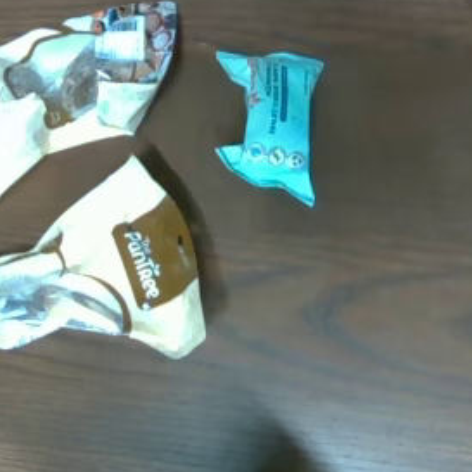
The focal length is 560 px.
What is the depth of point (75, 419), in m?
0.430
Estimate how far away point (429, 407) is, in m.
0.386
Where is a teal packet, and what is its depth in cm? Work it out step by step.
Location: (270, 159)
Edges: (261, 188), (270, 55)
Size in pixels = sqrt((270 - 261)^2 + (188 - 55)^2) = 133 px
True size ≈ 10.5 cm
Depth = focal length * true size / size in pixels = 560 * 10.5 / 133 = 44.2 cm
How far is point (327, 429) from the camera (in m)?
0.395
